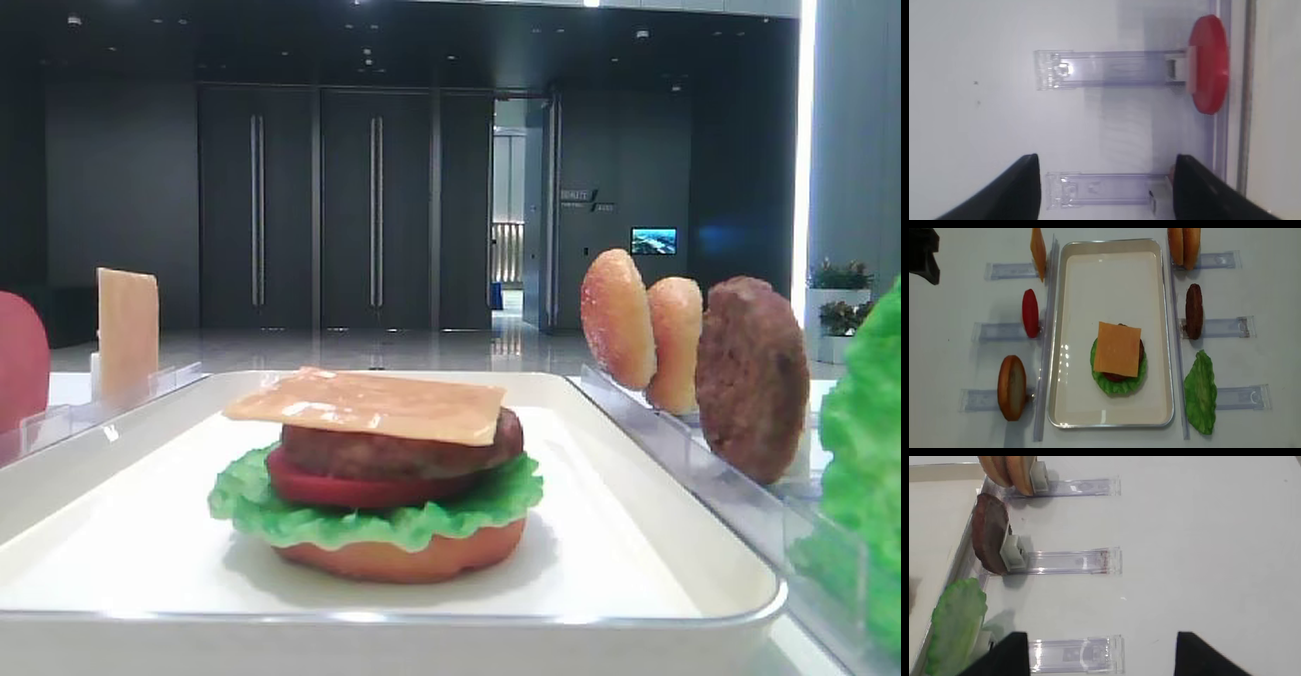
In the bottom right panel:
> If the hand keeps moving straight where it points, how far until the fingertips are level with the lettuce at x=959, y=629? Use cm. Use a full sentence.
Ignoring sideways offset, the lettuce at x=959, y=629 is ahead of the fingertips along the approach axis by 12.1 cm.
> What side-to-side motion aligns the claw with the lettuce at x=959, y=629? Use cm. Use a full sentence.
The left-right offset of the lettuce at x=959, y=629 with respect to the end effector is 10.7 cm to the left.
